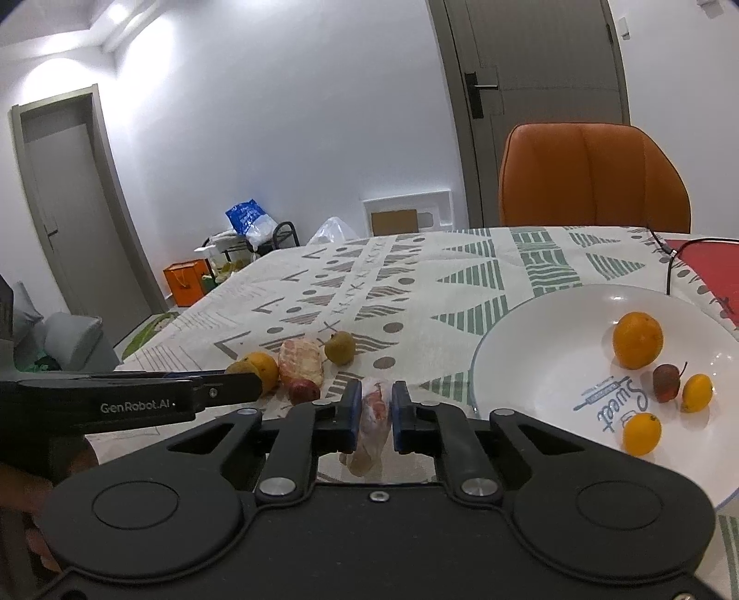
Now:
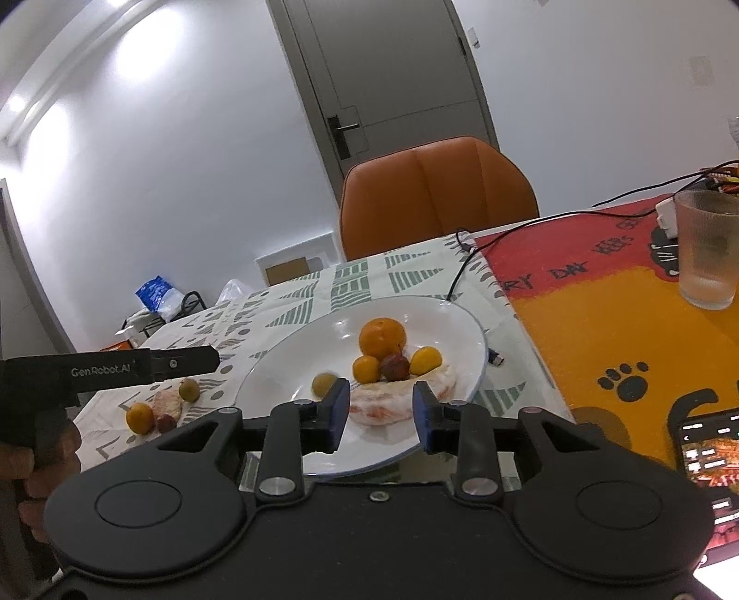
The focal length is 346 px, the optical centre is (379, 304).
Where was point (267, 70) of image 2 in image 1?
[405, 11]
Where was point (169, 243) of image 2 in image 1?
[271, 168]
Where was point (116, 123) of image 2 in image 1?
[229, 39]
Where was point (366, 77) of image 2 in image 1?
[510, 40]
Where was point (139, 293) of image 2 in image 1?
[229, 214]
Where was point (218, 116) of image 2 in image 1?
[345, 47]
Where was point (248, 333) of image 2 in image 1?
[413, 284]
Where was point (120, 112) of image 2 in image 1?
[235, 29]
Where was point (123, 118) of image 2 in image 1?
[238, 36]
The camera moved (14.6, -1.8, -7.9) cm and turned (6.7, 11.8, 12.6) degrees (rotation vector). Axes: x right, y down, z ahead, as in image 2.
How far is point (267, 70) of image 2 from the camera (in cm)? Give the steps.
Match in image 1: (405, 11)
Lens distortion: too large to triangulate
Depth: about 141.2 cm
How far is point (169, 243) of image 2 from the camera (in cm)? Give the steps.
Match in image 1: (271, 168)
Lens distortion: too large to triangulate
Depth: about 180.7 cm
